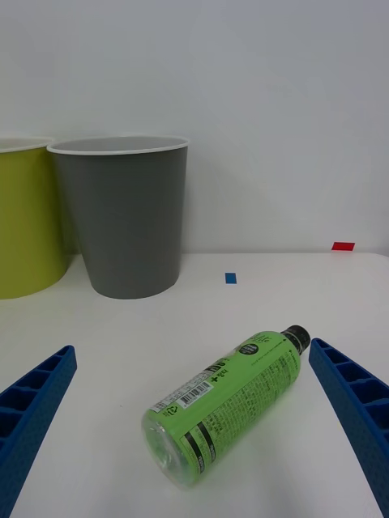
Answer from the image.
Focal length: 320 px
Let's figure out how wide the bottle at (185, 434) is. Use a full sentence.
The estimated width of the bottle at (185, 434) is 6.2 cm.
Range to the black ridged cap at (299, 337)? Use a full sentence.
From the viewpoint of this photo, the black ridged cap at (299, 337) is 35.8 cm away.
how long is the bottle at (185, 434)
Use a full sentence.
The real-world length of the bottle at (185, 434) comes to approximately 20.2 cm.
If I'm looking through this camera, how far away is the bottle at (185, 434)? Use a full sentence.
In this image, the depth of the bottle at (185, 434) is roughly 23.9 cm.
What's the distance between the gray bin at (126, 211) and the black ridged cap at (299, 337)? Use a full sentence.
The distance from the gray bin at (126, 211) to the black ridged cap at (299, 337) is 27.0 cm.
